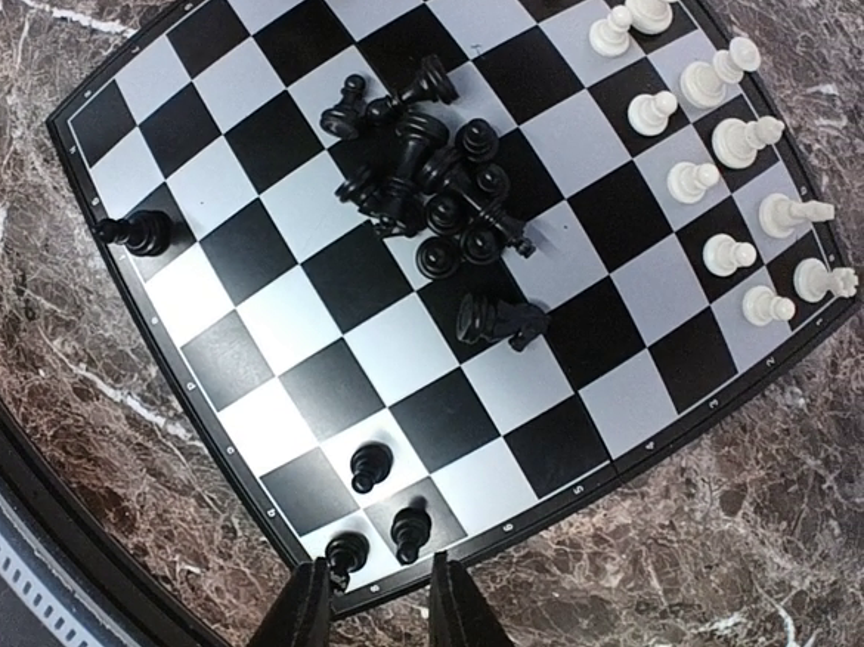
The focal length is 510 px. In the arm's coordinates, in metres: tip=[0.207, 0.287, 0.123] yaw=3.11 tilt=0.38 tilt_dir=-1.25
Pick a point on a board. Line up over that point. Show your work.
Board: pixel (304, 343)
Spot straight below the gripper: (415, 441)
Offset right in the picture ≈ -0.042 m
Offset up in the picture ≈ 0.038 m
Picture right, in the arm's axes = (cos(yaw), sin(yaw)) = (cos(3.11), sin(3.11)) = (-1.000, 0.032)
Picture up, in the arm's axes = (-sin(yaw), cos(yaw)) = (-0.032, -1.000)
Move = offset right × picture right + offset up × picture up = -0.042 × (-1.000, 0.032) + 0.038 × (-0.032, -1.000) = (0.041, -0.039) m
Goal = tip + move = (0.207, 0.287) + (0.041, -0.039) = (0.248, 0.248) m
Length of the move = √(0.041² + (-0.039)²) = 0.057 m
Already lined up (within 0.02 m)? 0.057 ≥ 0.02, so no
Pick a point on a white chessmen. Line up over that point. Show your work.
White chessmen: pixel (737, 139)
Spot straight below the gripper: (415, 441)
Offset right in the picture ≈ 0.123 m
Offset up in the picture ≈ 0.116 m
Picture right, in the arm's axes = (cos(yaw), sin(yaw)) = (cos(3.11), sin(3.11)) = (-1.000, 0.032)
Picture up, in the arm's axes = (-sin(yaw), cos(yaw)) = (-0.032, -1.000)
Move = offset right × picture right + offset up × picture up = 0.123 × (-1.000, 0.032) + 0.116 × (-0.032, -1.000) = (-0.127, -0.112) m
Goal = tip + move = (0.207, 0.287) + (-0.127, -0.112) = (0.080, 0.175) m
Length of the move = √((-0.127)² + (-0.112)²) = 0.169 m
Already lined up (within 0.02 m)? 0.169 ≥ 0.02, so no
